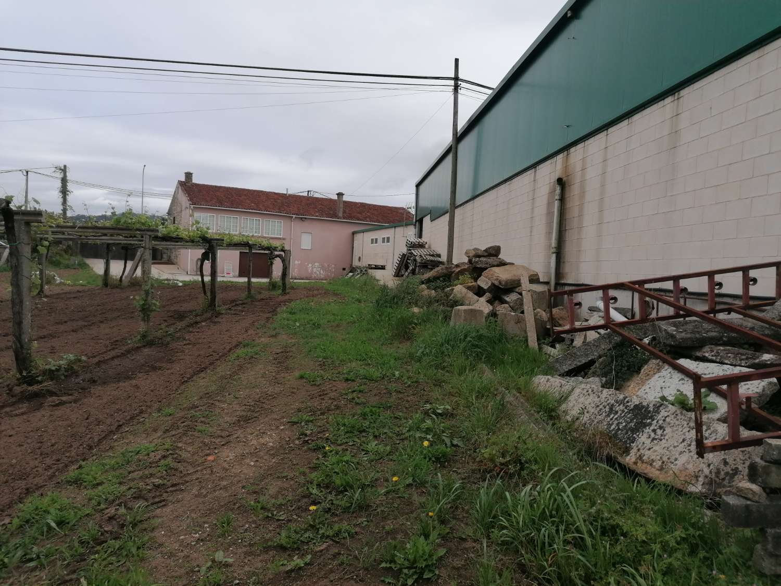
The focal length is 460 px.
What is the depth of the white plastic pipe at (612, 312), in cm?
538.7
